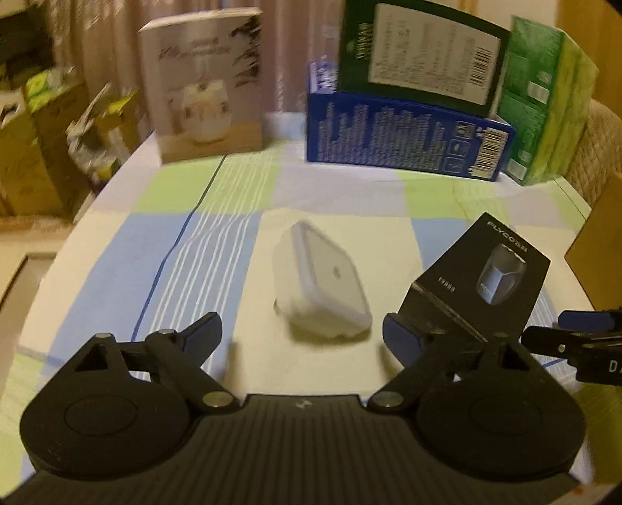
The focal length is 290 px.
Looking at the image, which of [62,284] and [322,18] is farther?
[322,18]

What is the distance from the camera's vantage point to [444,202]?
0.30m

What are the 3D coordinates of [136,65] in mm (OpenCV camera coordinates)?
(-787, -855, 1005)

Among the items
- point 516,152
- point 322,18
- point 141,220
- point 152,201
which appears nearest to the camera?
point 141,220

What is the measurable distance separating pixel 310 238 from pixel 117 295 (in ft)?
0.53

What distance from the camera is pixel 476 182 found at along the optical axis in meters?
0.34

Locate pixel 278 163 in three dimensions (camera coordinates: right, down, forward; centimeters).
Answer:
(-3.0, -10.0, 33.9)

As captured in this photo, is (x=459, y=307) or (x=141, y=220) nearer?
(x=459, y=307)

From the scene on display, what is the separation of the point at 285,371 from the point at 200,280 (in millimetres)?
97

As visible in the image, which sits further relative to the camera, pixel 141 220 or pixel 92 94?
pixel 92 94

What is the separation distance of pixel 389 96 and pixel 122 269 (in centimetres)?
31.9

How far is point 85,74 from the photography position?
0.96 m

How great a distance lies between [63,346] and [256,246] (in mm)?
184

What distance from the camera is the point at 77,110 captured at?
0.71m

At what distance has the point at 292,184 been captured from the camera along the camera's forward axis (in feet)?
1.01

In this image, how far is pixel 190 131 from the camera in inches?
12.25

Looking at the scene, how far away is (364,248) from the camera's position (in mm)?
245

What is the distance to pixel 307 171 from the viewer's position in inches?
12.93

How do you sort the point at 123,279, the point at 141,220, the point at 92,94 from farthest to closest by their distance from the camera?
the point at 92,94 → the point at 141,220 → the point at 123,279

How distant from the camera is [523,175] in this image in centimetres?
34.4

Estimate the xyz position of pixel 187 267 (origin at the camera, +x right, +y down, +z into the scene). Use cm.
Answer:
(-9.3, 1.7, 22.0)

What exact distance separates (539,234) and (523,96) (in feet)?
0.68

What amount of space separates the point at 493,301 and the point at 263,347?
0.498ft
